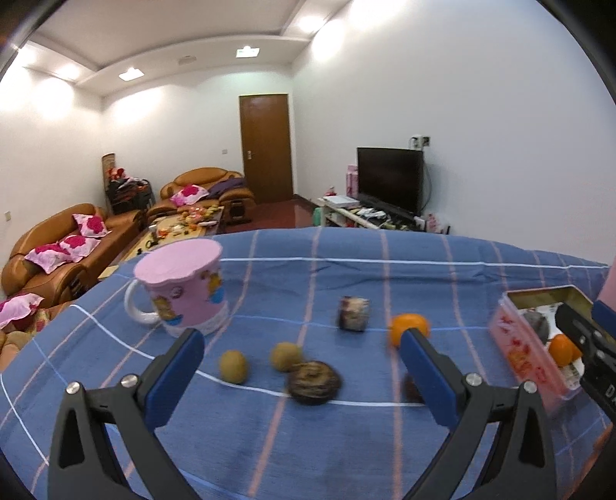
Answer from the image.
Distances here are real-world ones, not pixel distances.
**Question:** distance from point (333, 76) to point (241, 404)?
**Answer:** 3159 millimeters

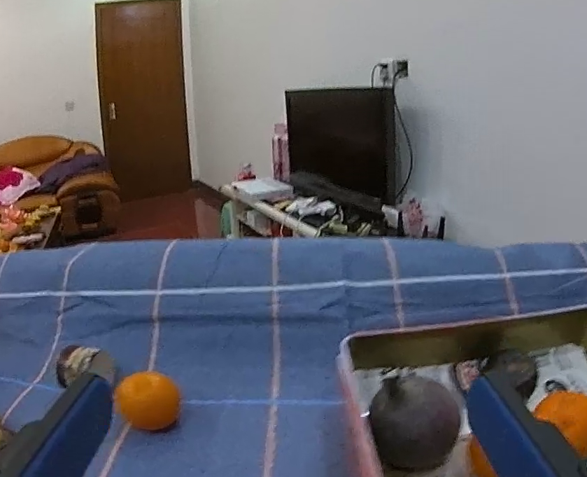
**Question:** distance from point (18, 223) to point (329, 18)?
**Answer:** 1821 millimeters

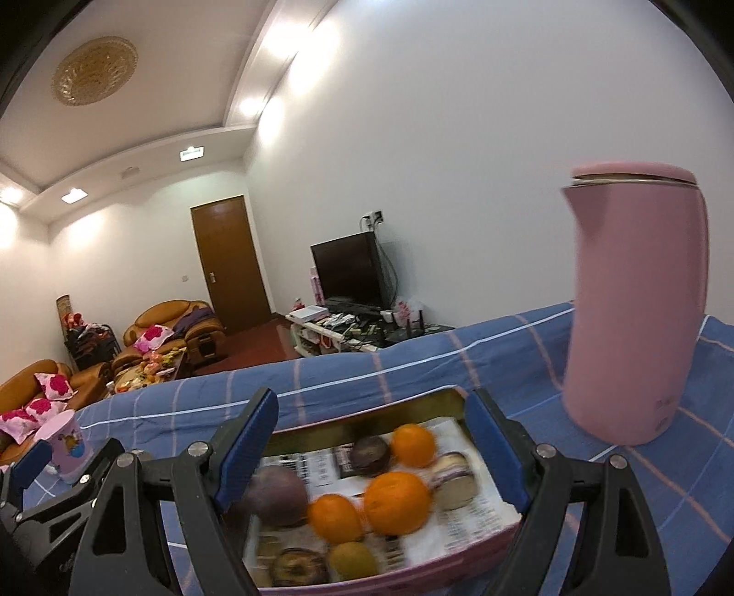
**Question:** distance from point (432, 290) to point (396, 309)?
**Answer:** 224 millimeters

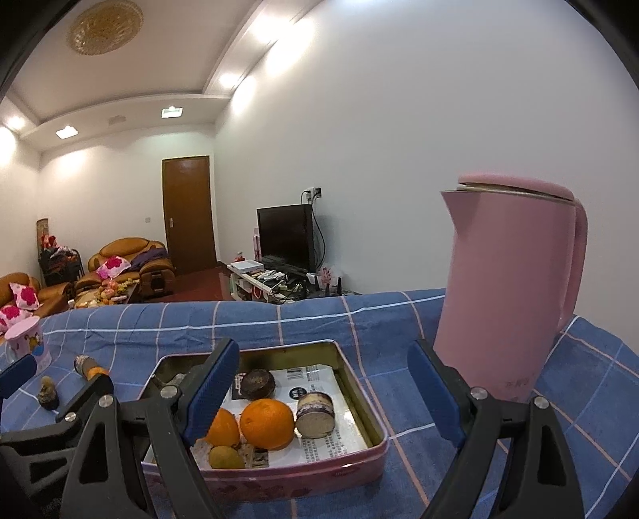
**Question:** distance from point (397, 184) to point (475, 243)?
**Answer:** 1067 millimeters

